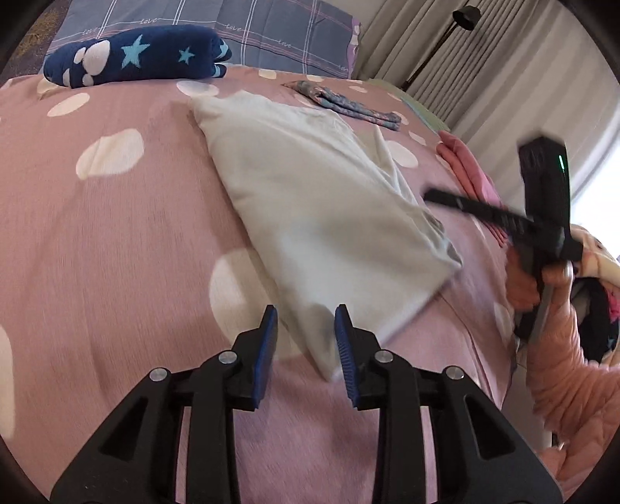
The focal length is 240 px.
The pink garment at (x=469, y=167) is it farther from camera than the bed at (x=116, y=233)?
Yep.
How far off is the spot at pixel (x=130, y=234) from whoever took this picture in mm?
104 mm.
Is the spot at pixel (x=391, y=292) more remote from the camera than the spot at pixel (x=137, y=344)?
Yep.
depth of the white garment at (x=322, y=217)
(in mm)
162 mm.
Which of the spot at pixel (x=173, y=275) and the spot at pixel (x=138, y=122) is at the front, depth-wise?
The spot at pixel (x=173, y=275).
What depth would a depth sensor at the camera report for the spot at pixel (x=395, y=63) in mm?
1022 mm.
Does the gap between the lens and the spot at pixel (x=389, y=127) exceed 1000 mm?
Nope.
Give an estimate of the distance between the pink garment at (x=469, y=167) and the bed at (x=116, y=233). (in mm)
594 mm.
